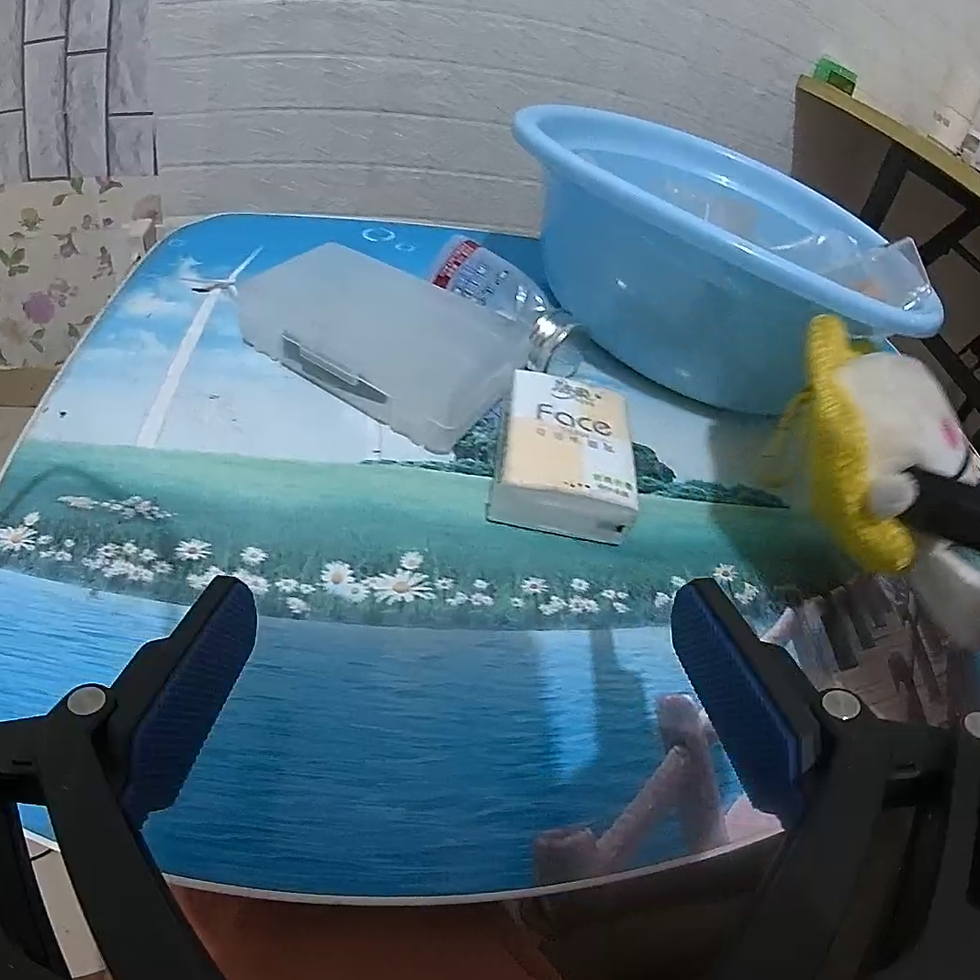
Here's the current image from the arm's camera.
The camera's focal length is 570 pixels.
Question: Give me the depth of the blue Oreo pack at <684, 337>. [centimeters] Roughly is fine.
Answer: I don't see a blue Oreo pack.

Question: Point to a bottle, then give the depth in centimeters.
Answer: <496, 283>, 24 centimetres

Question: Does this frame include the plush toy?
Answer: yes

